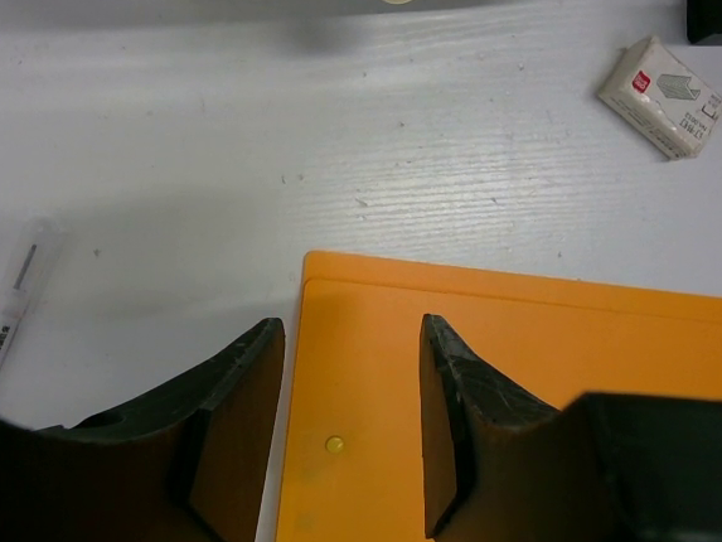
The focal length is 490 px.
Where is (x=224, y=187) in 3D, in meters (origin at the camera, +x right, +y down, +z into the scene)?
(-0.060, -0.037, 0.218)

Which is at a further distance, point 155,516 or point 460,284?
point 460,284

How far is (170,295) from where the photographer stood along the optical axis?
219 mm

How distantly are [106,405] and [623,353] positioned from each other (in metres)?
0.251

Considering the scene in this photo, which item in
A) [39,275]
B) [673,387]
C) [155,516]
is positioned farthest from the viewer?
[673,387]

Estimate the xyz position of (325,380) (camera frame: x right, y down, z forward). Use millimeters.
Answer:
(-16, 50, 228)

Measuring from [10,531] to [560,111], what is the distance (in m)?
0.253

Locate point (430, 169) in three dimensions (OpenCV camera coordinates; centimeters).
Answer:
(3.2, -4.7, 23.0)

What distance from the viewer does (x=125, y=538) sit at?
0.054 metres

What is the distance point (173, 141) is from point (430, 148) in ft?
0.378

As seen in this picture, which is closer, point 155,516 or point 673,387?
point 155,516

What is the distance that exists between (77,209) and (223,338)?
8.4 cm

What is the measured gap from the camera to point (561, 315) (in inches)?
9.59

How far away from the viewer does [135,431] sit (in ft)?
0.220

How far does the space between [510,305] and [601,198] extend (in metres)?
0.070

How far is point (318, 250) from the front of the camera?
22.5 cm

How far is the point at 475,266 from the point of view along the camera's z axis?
23.7cm

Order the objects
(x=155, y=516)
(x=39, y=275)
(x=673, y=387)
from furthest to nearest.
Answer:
1. (x=673, y=387)
2. (x=39, y=275)
3. (x=155, y=516)

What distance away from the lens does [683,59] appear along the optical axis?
0.244 meters

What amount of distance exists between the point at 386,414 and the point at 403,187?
107 millimetres

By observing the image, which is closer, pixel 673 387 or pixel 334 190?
pixel 334 190

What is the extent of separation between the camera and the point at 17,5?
0.202 metres

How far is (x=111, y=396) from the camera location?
8.59 inches
